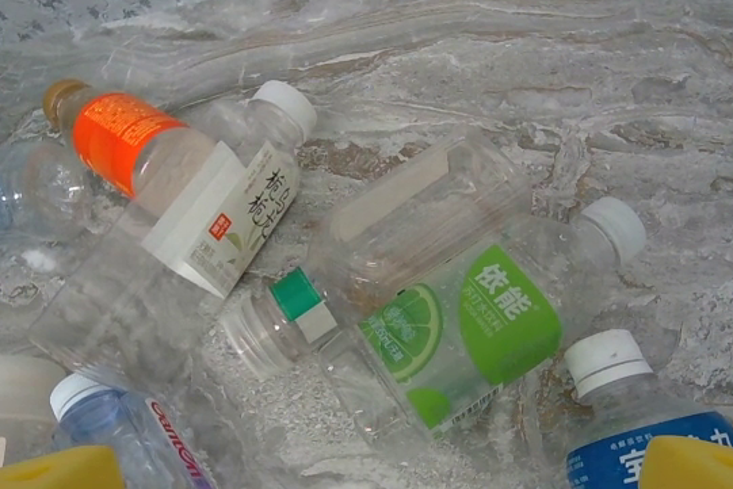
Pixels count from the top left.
(1) Consider two statements: the green-label bottle @ (469, 321) is to the right of the orange-label bottle @ (117, 132), and the green-label bottle @ (469, 321) is to the left of the orange-label bottle @ (117, 132). Which statement fails, the second claim or the first claim?
A) the second claim B) the first claim
Solution: A) the second claim
(2) If a vertical line swept across the image from right to left, which would it hit last: the green-label bottle @ (469, 321) or the orange-label bottle @ (117, 132)?
A) the orange-label bottle B) the green-label bottle
Solution: A) the orange-label bottle
(3) When a scanner sweeps this picture from top to bottom, does it reach the green cap @ (296, 297) later than the orange-label bottle @ (117, 132)?
A) no B) yes
Solution: B) yes
(4) Which way should a virtual pan shift the view, right or left, so that the white-label bottle @ (232, 213) drifts toward the centre?
A) right B) left
Solution: B) left
(5) Rejecting the object shown lower in the frame, which of the white-label bottle @ (232, 213) or the orange-label bottle @ (117, 132) would be chosen?
A) the orange-label bottle B) the white-label bottle
Solution: A) the orange-label bottle
(6) Which of the gripper's sides, right or left, faces away from the white-label bottle @ (232, 213) from the wrist camera's view?
A) right B) left
Solution: A) right
